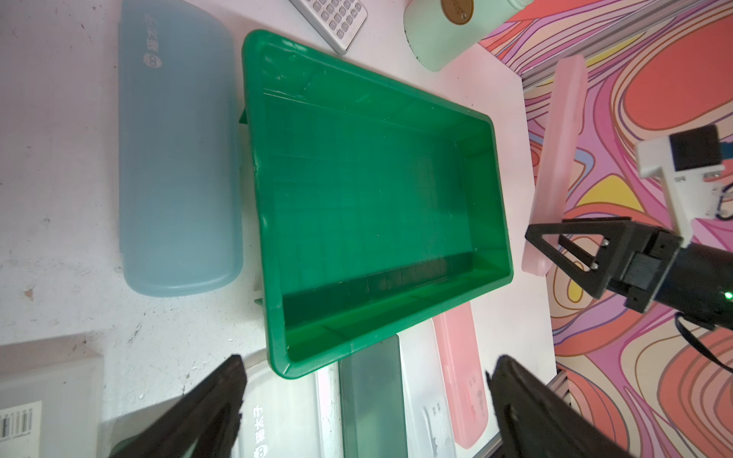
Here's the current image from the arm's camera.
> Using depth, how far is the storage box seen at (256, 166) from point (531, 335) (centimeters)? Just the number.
62.4
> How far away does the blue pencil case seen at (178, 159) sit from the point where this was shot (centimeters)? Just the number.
19.1
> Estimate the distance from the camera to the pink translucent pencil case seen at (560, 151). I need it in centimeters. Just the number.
26.6
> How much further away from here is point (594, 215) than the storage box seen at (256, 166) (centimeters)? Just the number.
42.0
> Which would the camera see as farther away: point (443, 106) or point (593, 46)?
point (593, 46)
